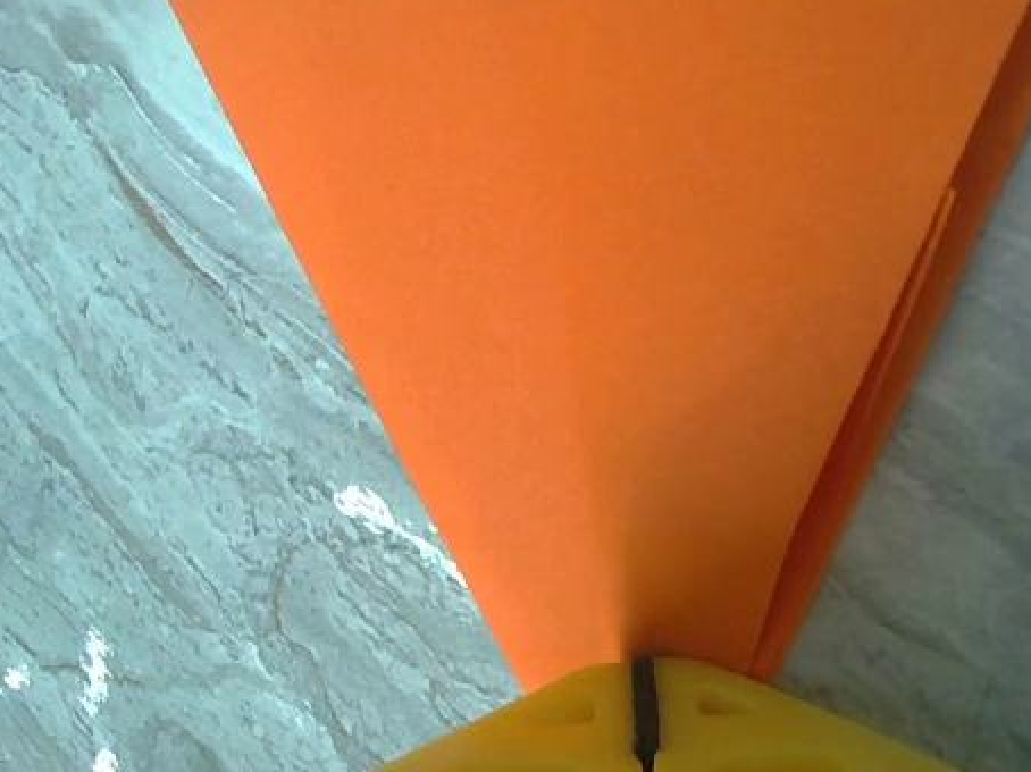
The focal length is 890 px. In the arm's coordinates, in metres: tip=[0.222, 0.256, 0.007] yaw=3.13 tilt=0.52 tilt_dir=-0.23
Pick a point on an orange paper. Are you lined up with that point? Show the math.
Orange paper: at (630, 123)
Where the gripper would land: (658, 699)
Error right in the picture ≈ 0.000 m
Error up in the picture ≈ 0.059 m
Picture right, in the arm's axes = (cos(yaw), sin(yaw)) = (cos(3.13), sin(3.13)) = (-1.000, 0.012)
Picture up, in the arm's axes = (-sin(yaw), cos(yaw)) = (-0.012, -1.000)
Move = error right * picture right + error up * picture up = 0.000 * (-1.000, 0.012) + 0.059 * (-0.012, -1.000) = (-0.001, -0.059) m
Goal = tip + move = (0.222, 0.256) + (-0.001, -0.059) = (0.221, 0.197) m
Length of the move = sqrt((-0.001)^2 + (-0.059)^2) = 0.059 m
Lined up (within 0.02 m)? 0.059 >= 0.02, so no
